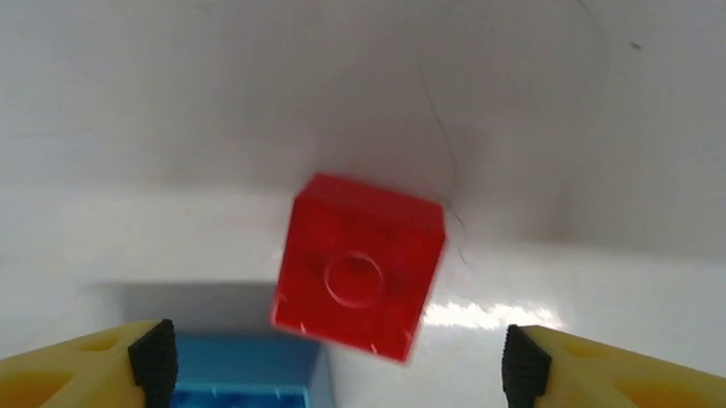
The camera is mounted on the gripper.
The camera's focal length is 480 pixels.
**After mirroring the image top-to-bottom, is the light blue lego at <253, 400> on the left or right side?**
Left

**If a person looks straight into the lens, is the light blue lego at <253, 400> on their right side relative to the red lego at <364, 245>?**
Yes

**Suppose the wrist-camera picture is spun 180 degrees. Of the red lego at <364, 245> or the light blue lego at <253, 400>, which ends up closer to the image's top?**
The light blue lego

